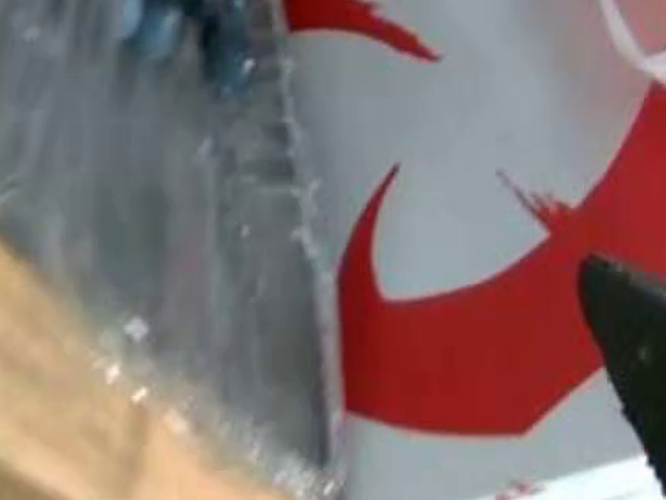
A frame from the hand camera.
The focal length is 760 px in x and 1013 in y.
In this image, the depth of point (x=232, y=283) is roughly 0.273 meters.
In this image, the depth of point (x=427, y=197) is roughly 0.374 meters.
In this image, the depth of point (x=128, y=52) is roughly 0.230 meters.
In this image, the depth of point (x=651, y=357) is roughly 0.111 meters.
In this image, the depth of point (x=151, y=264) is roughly 0.219 meters.
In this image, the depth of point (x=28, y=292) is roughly 0.159 meters.
